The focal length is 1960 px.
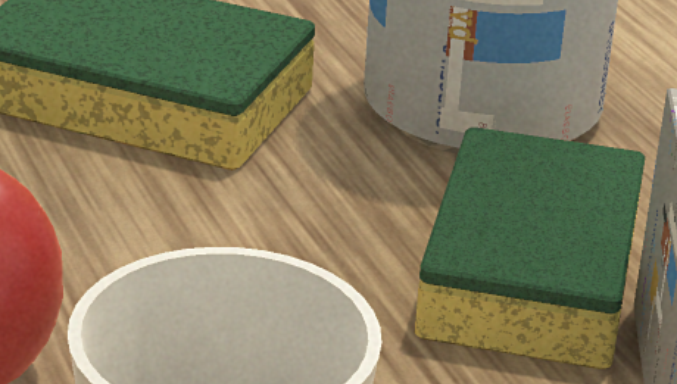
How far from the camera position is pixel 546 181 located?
63.7cm

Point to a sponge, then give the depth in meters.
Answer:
(532, 247), 0.602 meters

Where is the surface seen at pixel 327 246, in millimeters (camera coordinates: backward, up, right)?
(-647, -18, -4)

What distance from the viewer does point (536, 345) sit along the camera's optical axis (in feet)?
1.947

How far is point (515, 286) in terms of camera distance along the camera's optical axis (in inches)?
23.01

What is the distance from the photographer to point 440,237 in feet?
1.981

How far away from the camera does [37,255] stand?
21.23 inches

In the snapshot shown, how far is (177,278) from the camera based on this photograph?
47.1 centimetres

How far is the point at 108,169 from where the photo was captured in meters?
0.682

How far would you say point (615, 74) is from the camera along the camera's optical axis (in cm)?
76.5
